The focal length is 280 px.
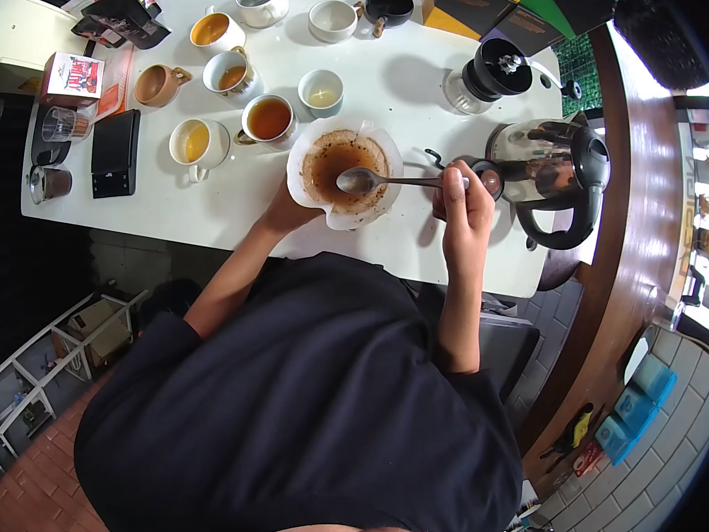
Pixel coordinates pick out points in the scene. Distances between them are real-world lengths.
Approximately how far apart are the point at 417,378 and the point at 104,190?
65.9 cm

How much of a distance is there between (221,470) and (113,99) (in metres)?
0.687

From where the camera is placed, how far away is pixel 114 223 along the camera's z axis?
445 millimetres

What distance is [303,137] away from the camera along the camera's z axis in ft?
0.859

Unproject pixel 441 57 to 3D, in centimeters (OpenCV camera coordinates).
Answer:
(17.6, -38.1, 39.3)

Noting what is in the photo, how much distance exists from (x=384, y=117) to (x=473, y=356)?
1.318 feet

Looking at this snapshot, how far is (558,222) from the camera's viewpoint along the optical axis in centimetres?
48.4

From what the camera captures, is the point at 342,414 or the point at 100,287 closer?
the point at 342,414

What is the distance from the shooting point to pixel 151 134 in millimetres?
402

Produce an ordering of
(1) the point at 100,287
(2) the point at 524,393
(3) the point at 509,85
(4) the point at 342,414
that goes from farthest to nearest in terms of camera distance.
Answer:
1. (1) the point at 100,287
2. (2) the point at 524,393
3. (3) the point at 509,85
4. (4) the point at 342,414

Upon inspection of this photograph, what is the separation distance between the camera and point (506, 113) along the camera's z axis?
426mm

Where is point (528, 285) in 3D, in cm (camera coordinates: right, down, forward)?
(37.8, 4.2, 51.9)

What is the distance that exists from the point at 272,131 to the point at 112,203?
0.411 m

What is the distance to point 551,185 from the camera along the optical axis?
1.221 feet

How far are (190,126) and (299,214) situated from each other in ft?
0.909

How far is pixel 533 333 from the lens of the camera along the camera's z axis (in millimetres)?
691

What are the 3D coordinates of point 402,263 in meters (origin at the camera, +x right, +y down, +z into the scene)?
(0.083, -0.004, 0.483)

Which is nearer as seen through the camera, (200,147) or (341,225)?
(341,225)

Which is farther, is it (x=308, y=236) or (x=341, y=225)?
(x=308, y=236)

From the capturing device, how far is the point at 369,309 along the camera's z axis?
316 millimetres

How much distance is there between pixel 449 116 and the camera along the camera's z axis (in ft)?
1.405

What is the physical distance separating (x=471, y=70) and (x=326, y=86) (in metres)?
0.234

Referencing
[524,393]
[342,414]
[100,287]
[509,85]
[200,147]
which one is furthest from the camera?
[100,287]
